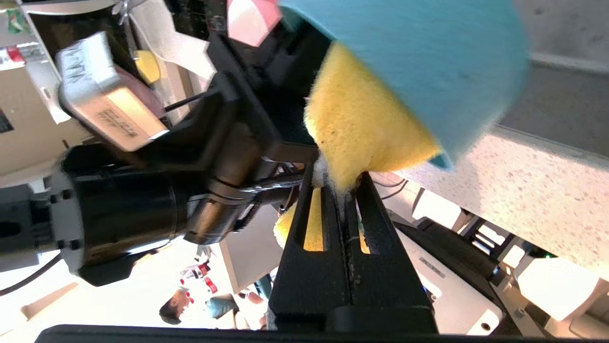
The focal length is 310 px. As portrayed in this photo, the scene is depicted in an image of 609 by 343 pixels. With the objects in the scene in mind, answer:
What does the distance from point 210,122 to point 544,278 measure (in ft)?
3.853

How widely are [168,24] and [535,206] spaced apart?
35.02 inches

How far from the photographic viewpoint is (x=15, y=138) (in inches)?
98.09

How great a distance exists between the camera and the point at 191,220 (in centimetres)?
21.6

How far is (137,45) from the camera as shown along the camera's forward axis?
1.082 m

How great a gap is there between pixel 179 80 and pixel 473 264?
998mm

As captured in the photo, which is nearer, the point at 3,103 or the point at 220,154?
the point at 220,154

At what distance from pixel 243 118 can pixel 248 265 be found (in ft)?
5.118

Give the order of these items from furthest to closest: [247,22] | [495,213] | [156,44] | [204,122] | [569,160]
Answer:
[156,44]
[247,22]
[495,213]
[569,160]
[204,122]

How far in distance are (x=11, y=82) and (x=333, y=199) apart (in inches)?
126.46

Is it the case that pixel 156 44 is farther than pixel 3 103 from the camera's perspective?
No

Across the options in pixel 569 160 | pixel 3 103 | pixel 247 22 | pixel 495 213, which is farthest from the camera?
pixel 3 103

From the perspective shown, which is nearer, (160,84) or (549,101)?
(549,101)

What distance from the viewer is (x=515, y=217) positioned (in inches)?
12.09

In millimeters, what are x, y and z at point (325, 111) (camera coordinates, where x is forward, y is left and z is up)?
(107, -7, 22)

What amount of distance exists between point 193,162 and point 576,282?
115.1 cm

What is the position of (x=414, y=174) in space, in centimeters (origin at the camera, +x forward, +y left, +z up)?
(37.9, -13.3, -0.1)

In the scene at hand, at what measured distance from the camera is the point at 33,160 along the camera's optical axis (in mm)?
2636

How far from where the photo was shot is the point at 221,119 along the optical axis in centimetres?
17.5

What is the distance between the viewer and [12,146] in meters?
2.507

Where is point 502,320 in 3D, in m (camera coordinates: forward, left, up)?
(0.396, -0.255, -0.191)

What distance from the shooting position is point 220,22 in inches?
23.50

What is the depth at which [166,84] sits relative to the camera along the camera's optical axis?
104.7cm
